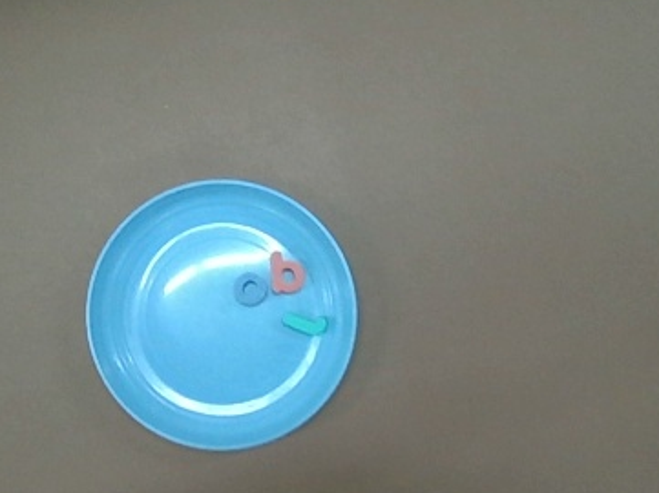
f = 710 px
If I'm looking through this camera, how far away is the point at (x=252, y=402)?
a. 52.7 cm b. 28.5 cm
a
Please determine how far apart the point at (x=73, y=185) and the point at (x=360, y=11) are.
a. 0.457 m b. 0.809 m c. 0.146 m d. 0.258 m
d
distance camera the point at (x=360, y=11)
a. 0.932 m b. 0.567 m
b
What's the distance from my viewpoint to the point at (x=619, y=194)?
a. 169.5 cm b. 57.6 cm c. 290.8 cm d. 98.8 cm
b
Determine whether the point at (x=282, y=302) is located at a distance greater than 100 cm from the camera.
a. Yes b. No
b
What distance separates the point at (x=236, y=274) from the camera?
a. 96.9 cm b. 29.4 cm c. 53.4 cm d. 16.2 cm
c
